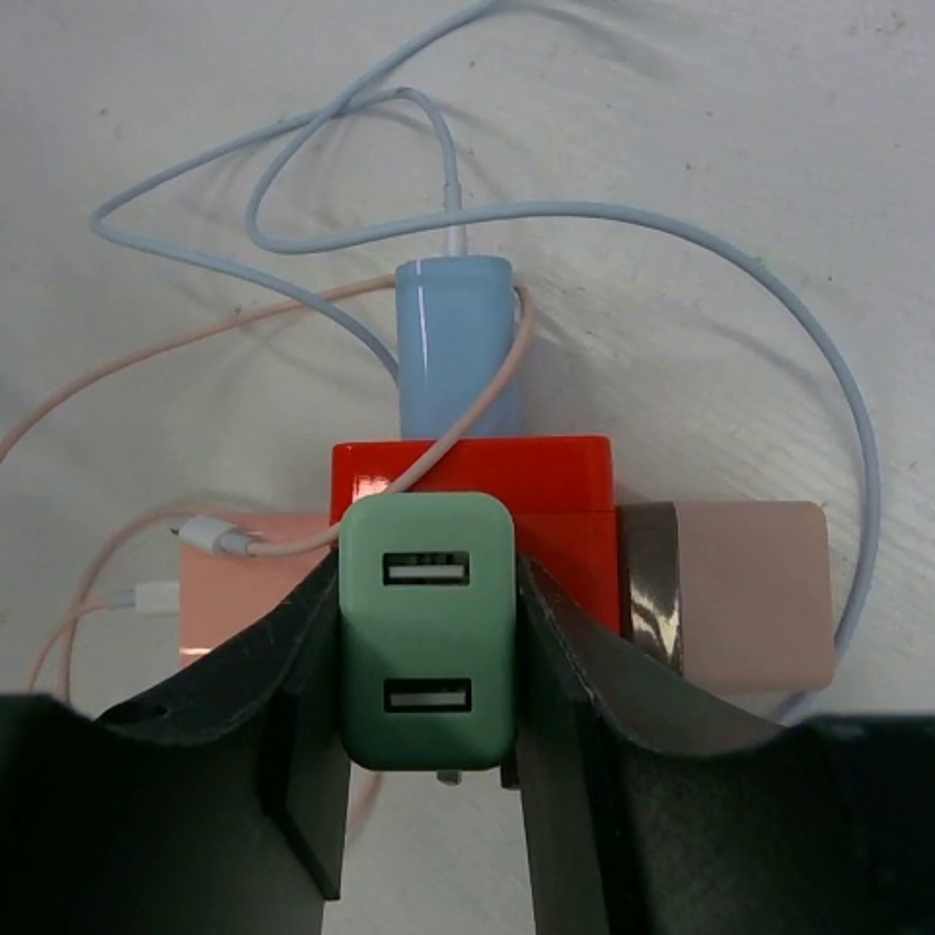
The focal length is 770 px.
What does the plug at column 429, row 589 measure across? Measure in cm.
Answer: Something like 2.5 cm.
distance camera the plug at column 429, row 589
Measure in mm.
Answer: About 111 mm.
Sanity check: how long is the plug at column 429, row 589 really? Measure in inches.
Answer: 1.6 in or so.
